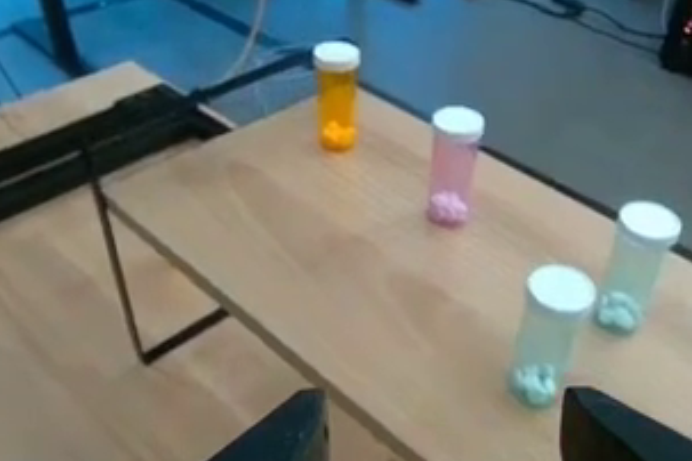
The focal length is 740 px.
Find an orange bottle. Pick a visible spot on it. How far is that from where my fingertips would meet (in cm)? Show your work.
Where the fingertips would meet: at (459, 415), depth ≈ 10.9 cm
Orange bottle: at (339, 96), depth ≈ 44.5 cm
Ahead = object depth - fingertip depth = 44.5 - 10.9 = 33.6 cm
Right of the fingertips ≈ -4.0 cm
Down from the fingertips ≈ -13.4 cm
Distance = √(ahead² + right² + down²) = √(33.6² + (-4.0)² + (-13.4)²) = 36.4 cm
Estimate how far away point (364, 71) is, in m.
2.69
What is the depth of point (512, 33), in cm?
298.1
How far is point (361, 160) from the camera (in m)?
0.46
